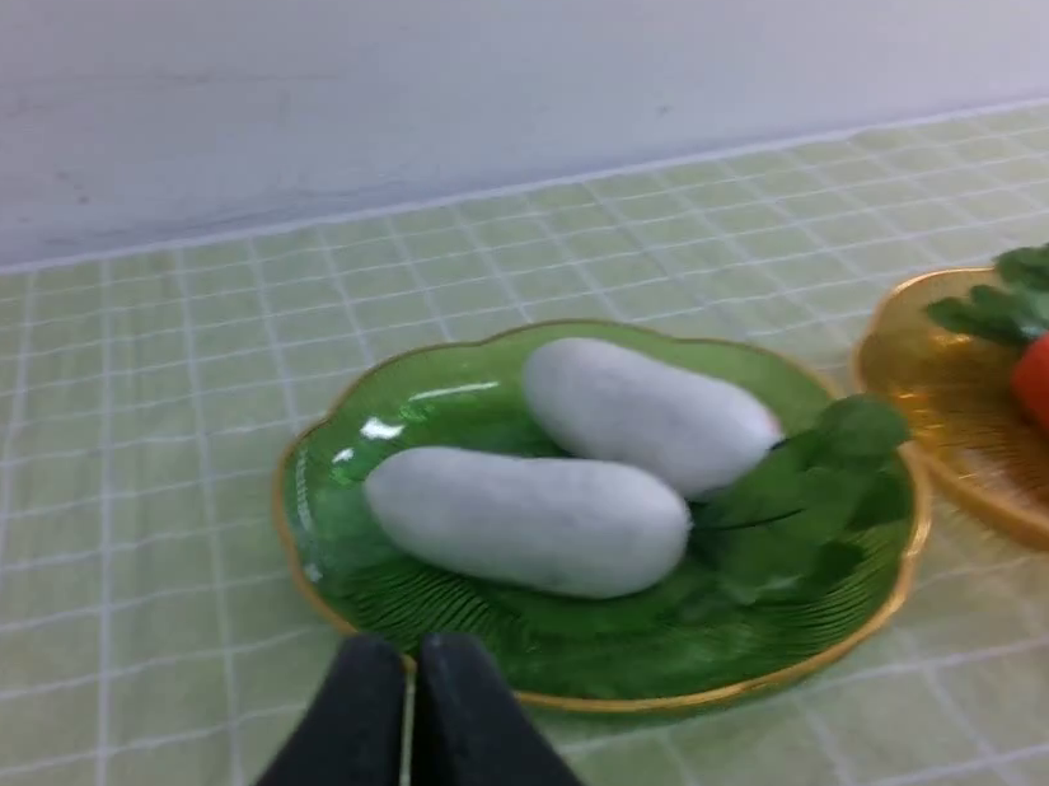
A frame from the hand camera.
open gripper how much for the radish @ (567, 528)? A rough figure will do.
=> Around 5cm.
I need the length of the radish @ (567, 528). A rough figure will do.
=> Around 12cm.
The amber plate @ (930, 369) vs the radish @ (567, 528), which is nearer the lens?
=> The radish.
